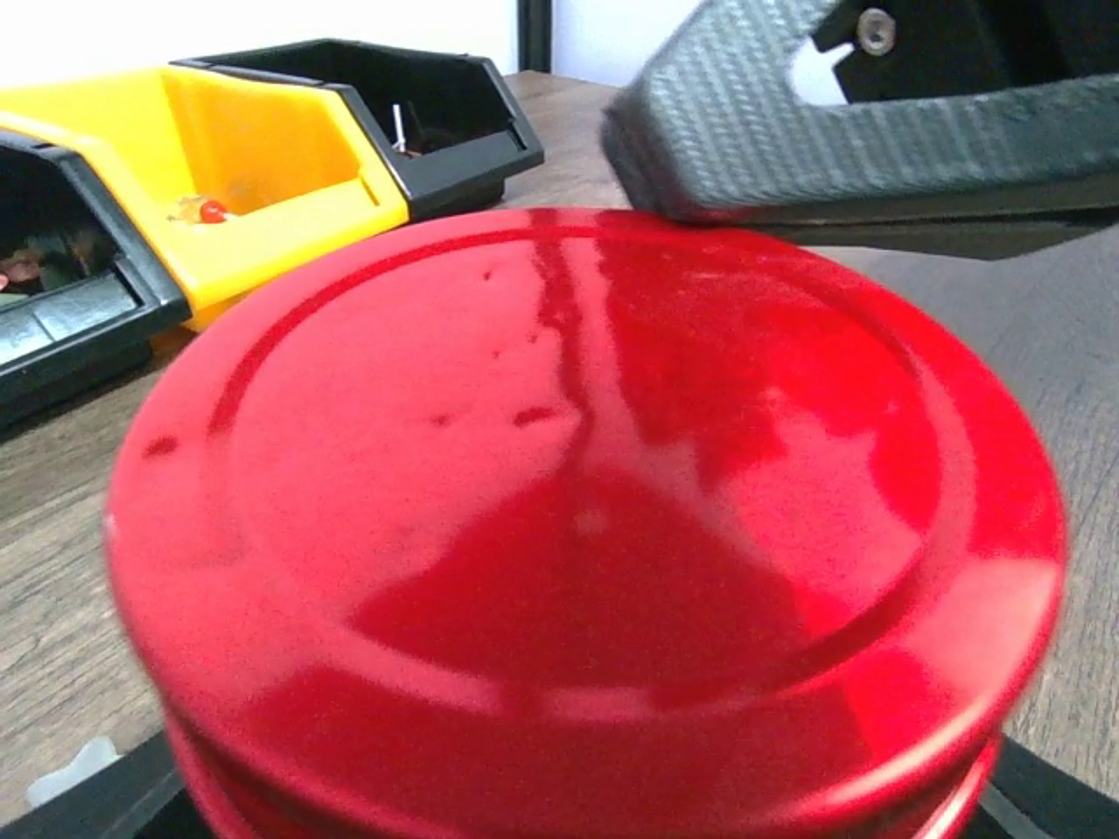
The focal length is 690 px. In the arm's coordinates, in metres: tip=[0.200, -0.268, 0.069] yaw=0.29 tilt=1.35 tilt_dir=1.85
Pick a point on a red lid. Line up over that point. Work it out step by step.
Red lid: pixel (556, 523)
Spot straight below the gripper: (570, 674)
Gap right in the image ≈ -0.004 m
Gap up in the image ≈ -0.023 m, after correcting for the viewing angle (in raw pixels, the point is above the landing spot)
Image right, in the arm's axes = (cos(yaw), sin(yaw)) = (cos(0.29), sin(0.29)) = (0.958, 0.286)
Image up, in the arm's axes = (-sin(yaw), cos(yaw)) = (-0.286, 0.958)
Move = gap right × image right + gap up × image up = -0.004 × (0.958, 0.286) + (-0.023) × (-0.286, 0.958) = (0.003, -0.023) m
New position = tip + move = (0.200, -0.268) + (0.003, -0.023) = (0.203, -0.291) m
Length of the move = √(0.003² + (-0.023)²) = 0.023 m
Lined up already (within 0.02 m)? 0.023 ≥ 0.02, so no
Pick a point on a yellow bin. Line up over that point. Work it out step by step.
Yellow bin: pixel (168, 135)
Spot straight below the gripper: (570, 674)
Gap right in the image ≈ -0.228 m
Gap up in the image ≈ 0.358 m
Image right, in the arm's axes = (cos(yaw), sin(yaw)) = (cos(0.29), sin(0.29)) = (0.958, 0.286)
Image up, in the arm's axes = (-sin(yaw), cos(yaw)) = (-0.286, 0.958)
Move = gap right × image right + gap up × image up = -0.228 × (0.958, 0.286) + 0.358 × (-0.286, 0.958) = (-0.321, 0.278) m
New position = tip + move = (0.200, -0.268) + (-0.321, 0.278) = (-0.121, 0.010) m
Length of the move = √((-0.321)² + 0.278²) = 0.425 m
Lined up already (within 0.02 m)? 0.425 ≥ 0.02, so no
